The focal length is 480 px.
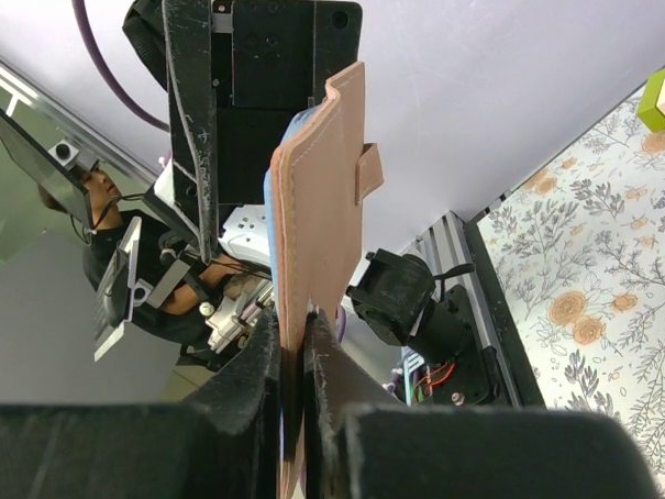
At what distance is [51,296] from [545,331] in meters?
2.278

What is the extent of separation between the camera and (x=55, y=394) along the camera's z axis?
1.932 m

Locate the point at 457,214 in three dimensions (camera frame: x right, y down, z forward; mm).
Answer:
(211, -58, 828)

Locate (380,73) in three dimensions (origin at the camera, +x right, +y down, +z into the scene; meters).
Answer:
(0.070, -0.262, 0.719)

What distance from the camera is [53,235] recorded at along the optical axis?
2363mm

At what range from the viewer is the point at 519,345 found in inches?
19.92

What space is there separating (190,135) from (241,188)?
0.185 ft

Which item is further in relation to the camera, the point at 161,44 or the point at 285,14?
the point at 161,44

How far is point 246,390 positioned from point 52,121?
2.847 feet

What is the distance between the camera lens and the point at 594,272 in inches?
19.13

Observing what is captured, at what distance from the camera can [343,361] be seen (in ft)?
0.326

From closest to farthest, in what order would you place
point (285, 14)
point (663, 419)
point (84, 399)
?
point (285, 14) < point (663, 419) < point (84, 399)

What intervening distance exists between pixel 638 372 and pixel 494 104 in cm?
46.7

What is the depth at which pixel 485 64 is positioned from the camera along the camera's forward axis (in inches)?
27.73

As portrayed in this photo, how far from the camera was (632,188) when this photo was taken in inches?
20.44

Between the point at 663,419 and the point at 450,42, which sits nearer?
the point at 663,419

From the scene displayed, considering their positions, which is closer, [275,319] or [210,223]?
[275,319]

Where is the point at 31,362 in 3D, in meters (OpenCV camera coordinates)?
(-1.302, 0.487, 1.938)

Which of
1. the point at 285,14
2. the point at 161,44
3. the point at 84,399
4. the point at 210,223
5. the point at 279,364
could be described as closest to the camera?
the point at 279,364

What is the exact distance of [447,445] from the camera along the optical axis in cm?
3.2

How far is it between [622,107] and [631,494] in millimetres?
710

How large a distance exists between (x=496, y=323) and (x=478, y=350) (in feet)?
0.144

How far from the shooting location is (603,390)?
1.300 feet
